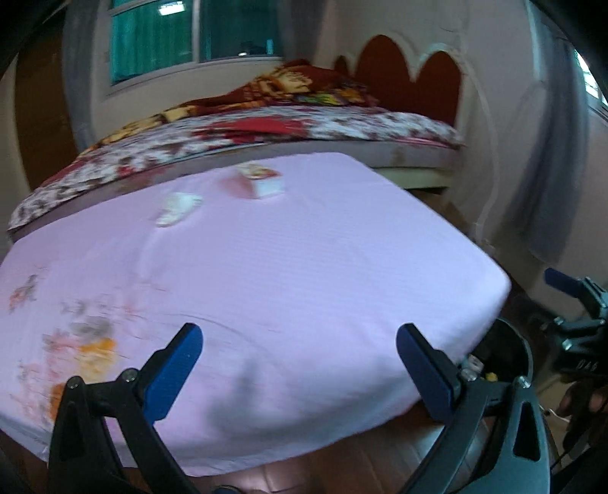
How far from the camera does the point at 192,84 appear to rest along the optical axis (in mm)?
1368

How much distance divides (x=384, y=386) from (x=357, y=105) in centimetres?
153.7

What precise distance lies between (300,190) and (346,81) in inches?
53.39

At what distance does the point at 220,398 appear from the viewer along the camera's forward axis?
5.95 inches

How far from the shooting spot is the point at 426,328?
19.4 cm

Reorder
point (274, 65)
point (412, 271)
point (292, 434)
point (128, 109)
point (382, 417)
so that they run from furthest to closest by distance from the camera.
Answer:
1. point (274, 65)
2. point (128, 109)
3. point (412, 271)
4. point (382, 417)
5. point (292, 434)

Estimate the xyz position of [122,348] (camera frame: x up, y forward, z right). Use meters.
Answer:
(-0.090, 0.172, -0.176)

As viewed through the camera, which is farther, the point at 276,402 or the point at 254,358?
the point at 254,358

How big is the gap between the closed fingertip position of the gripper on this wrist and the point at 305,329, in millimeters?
76

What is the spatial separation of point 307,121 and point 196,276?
22.87 inches

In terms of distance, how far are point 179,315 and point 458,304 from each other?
29.9cm

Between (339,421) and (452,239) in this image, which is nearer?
(339,421)

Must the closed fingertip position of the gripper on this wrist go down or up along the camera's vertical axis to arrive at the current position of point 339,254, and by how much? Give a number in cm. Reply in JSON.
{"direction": "up", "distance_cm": 4.0}

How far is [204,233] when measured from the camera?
1.038ft

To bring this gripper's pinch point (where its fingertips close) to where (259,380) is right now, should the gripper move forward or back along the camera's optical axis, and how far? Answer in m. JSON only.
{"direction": "forward", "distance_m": 0.034}

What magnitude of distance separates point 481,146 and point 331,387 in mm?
1184

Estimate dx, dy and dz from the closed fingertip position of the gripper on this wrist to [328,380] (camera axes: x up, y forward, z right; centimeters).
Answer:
(-6.2, 3.5, 2.5)

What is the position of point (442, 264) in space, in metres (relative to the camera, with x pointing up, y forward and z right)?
(-0.007, 0.257, 0.186)

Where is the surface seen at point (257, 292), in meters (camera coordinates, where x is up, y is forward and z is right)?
(-0.035, 0.235, -0.041)

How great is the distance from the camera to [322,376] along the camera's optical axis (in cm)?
16.8

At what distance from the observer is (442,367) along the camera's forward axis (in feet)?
0.222

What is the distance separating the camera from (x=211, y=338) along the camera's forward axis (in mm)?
193

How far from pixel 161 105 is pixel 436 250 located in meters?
2.111

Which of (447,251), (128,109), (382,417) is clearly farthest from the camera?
(128,109)

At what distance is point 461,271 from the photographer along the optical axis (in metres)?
0.245

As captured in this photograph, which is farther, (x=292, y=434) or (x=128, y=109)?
(x=128, y=109)

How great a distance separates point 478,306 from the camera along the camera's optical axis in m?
0.208
